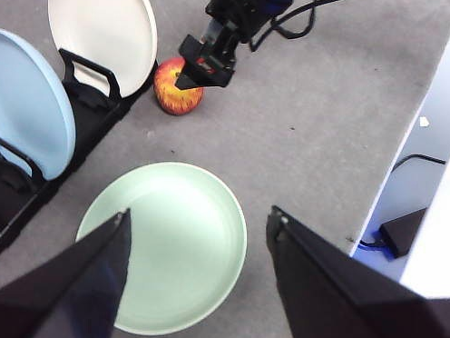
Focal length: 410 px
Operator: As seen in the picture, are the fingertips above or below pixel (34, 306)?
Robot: above
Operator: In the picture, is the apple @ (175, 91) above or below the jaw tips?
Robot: above
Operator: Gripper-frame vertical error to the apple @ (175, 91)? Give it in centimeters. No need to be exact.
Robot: 6 down
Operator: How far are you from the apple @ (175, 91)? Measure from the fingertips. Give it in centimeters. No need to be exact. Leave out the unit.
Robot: 43
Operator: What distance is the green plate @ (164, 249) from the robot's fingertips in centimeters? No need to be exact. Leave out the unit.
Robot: 38
